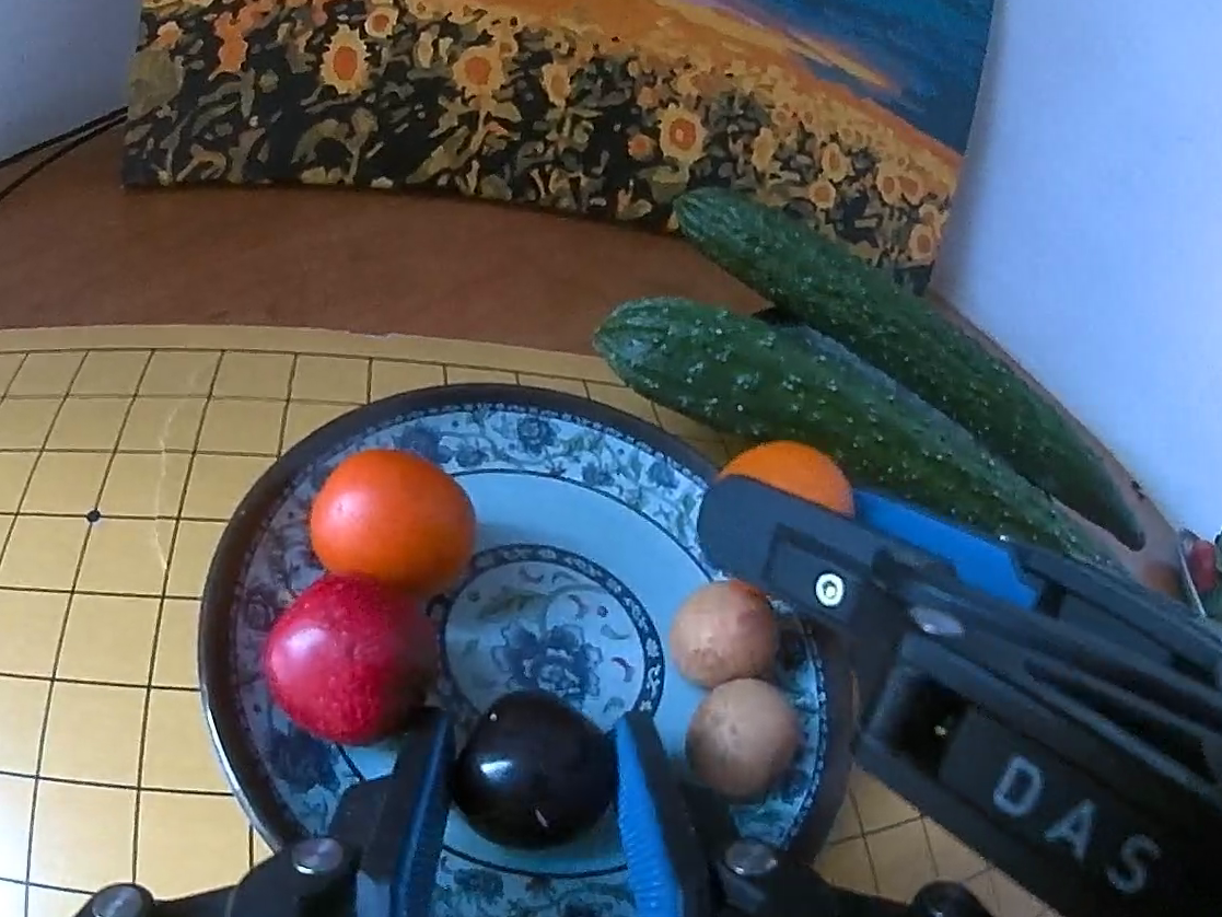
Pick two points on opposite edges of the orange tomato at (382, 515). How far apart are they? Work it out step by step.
Actual span ≈ 3.4 cm
Endpoints: (313, 496), (474, 541)
Apparent span = √((474 − 313)² + (541 − 496)²) = 167 px
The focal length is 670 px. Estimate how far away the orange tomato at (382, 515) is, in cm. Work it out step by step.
Distance from the camera = focal length × actual span / apparent span = 670 × 3.4 / 167 = 13.6 cm
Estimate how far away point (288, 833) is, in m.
0.10
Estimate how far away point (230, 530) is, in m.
0.13
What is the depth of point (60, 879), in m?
0.09
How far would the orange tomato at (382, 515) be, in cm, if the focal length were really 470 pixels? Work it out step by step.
Distance from the camera = focal length × actual span / apparent span = 470 × 3.4 / 167 = 9.6 cm
